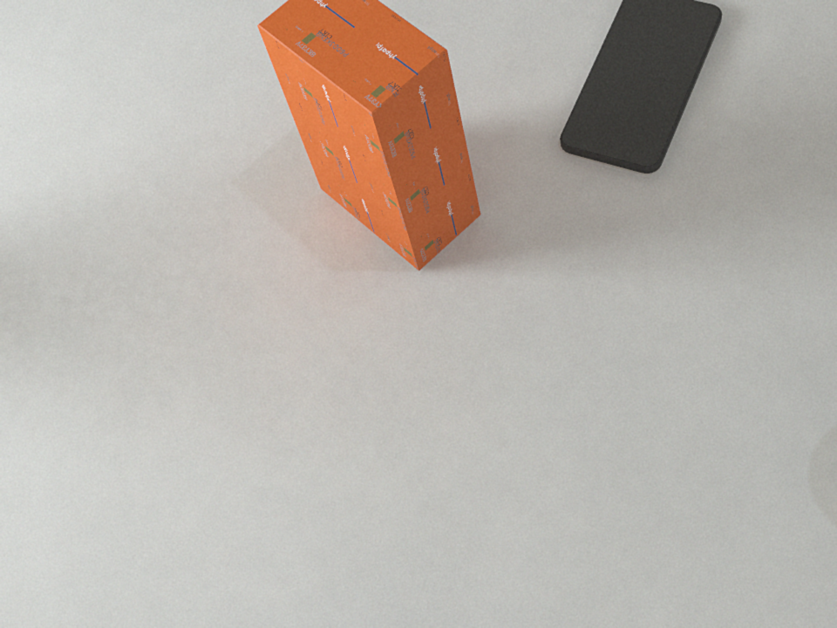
If I drew a straight line from the phone seen at (641, 83) to the box seen at (377, 119), how long would it be (inches)?
10.7 in.
Find the depth of the box seen at (377, 119). [inches]
30.1 in.
Tell me how far into the scene the phone seen at (641, 83) sits, measured from the camera. [inches]
37.5 in.
Camera distance of the spot at pixel (64, 455) (inches)?
35.0 in.
Please give distance of the spot at pixel (592, 102) from the spot at pixel (317, 132). [inches]
8.5 in.
Which is closer to where the photo was taken from, the spot at pixel (100, 236) or the spot at pixel (371, 158)?
The spot at pixel (371, 158).
Give me the depth of the spot at pixel (678, 438). [inches]
32.5 in.
In terms of depth, which comes first from the camera: the spot at pixel (592, 102) or the spot at pixel (764, 488)?
The spot at pixel (764, 488).
